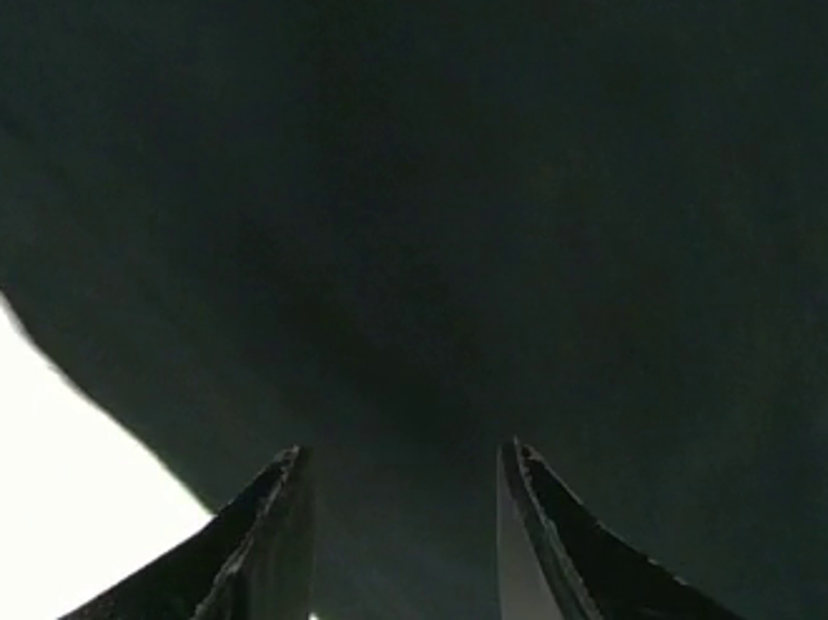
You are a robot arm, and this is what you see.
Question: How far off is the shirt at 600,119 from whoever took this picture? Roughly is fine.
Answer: 129 millimeters

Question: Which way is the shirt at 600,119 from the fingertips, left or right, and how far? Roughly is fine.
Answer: Right 26 millimeters

